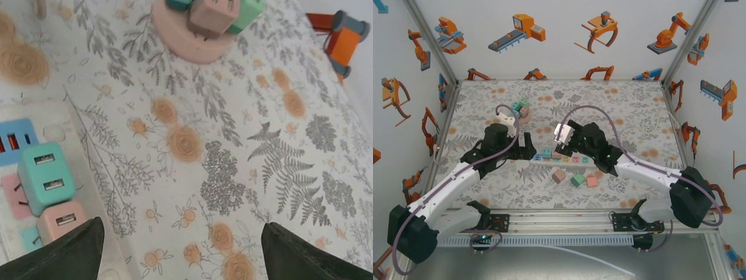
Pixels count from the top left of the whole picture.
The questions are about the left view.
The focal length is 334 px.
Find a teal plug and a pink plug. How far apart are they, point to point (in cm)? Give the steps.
Teal plug: at (45, 179), depth ≈ 21.2 cm
Pink plug: at (62, 225), depth ≈ 21.0 cm
Gap in the image plane ≈ 3.2 cm
Depth gap = 21.2 − 21.0 = 0.2 cm
Straight-line distance = √(gap in the image plane² + depth gap²) = √(3.2² + 0.2²) = 3.2 cm
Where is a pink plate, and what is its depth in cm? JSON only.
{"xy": [176, 30], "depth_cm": 36.4}
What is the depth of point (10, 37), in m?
0.304
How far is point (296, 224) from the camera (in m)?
0.405
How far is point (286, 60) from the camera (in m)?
0.482
